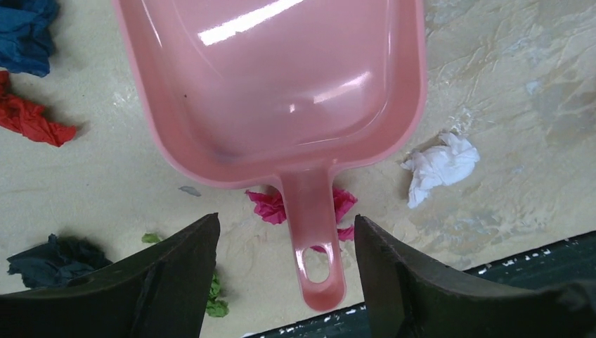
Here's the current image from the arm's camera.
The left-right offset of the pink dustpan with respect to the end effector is 0.4 centimeters to the left.
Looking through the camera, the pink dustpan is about 17.5 centimeters away.
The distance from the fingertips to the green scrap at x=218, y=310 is 12.0 centimeters.
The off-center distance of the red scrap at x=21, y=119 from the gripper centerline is 15.1 centimeters to the left.
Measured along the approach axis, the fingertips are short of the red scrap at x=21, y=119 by 5.4 centimeters.
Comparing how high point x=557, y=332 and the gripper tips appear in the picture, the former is lower.
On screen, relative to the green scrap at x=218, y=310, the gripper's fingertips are higher.
